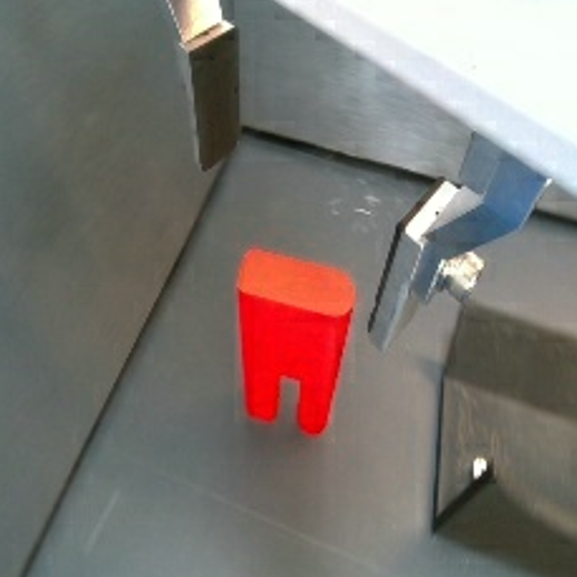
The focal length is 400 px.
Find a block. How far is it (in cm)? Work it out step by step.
Position in the image: (288, 341)
Edge pixels: (240, 332), (344, 355)
Size in pixels = sqrt((344 - 240)**2 + (355 - 332)**2) = 107 px
True size ~ 5.2 cm
Depth = focal length * true size / size in pixels = 400 * 5.2 / 107 = 19.4 cm
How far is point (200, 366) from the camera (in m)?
0.275
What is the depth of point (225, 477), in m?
0.241
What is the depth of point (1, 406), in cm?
21.2
